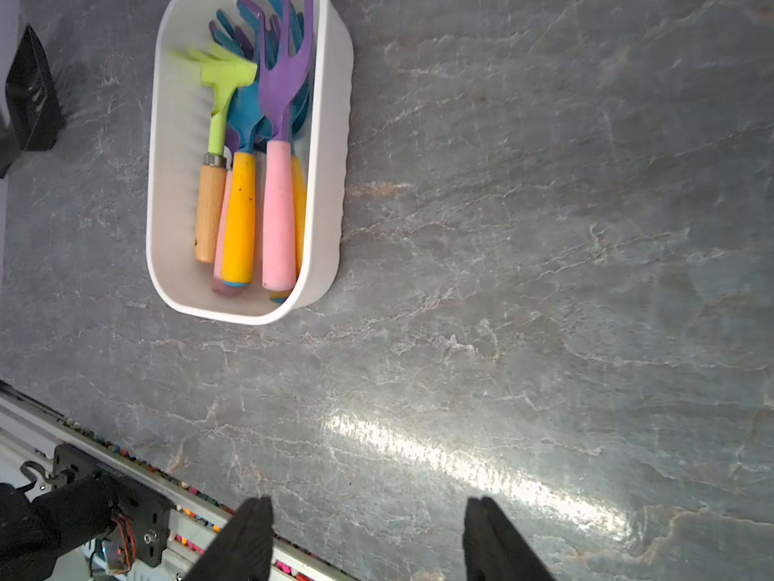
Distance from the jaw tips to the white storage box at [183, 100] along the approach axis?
Close to 307 mm.
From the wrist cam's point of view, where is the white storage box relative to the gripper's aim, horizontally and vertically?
157 mm to the left and 78 mm up to line up with the white storage box.
